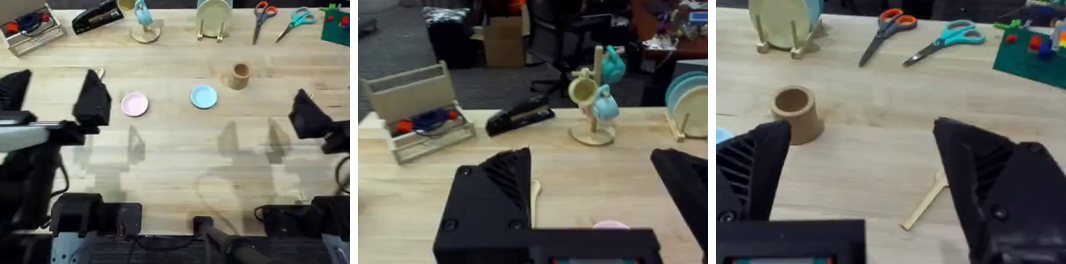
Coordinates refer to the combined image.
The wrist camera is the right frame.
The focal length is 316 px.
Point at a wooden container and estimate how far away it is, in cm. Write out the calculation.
Position in the image: (795, 112)
Edges: (787, 86), (806, 142)
Span in the image = √((806 - 787)² + (142 - 86)²) = 59 px
Real span ≈ 7.9 cm
Depth = focal length × real span / span in the image = 316 × 7.9 / 59 = 42.3 cm
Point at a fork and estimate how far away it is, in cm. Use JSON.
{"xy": [925, 200], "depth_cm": 37.2}
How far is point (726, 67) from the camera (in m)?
0.546
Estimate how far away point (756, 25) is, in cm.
56.2
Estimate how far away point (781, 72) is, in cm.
54.1
